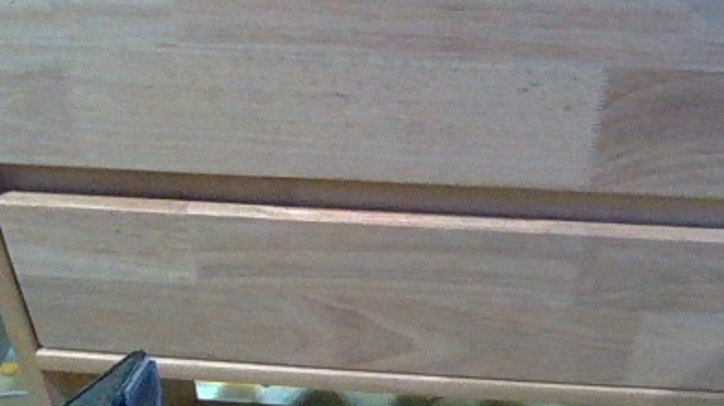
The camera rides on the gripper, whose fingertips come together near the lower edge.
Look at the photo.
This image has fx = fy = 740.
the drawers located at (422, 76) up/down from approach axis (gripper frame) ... 2.5 inches down.
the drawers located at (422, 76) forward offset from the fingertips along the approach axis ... 12.8 inches.
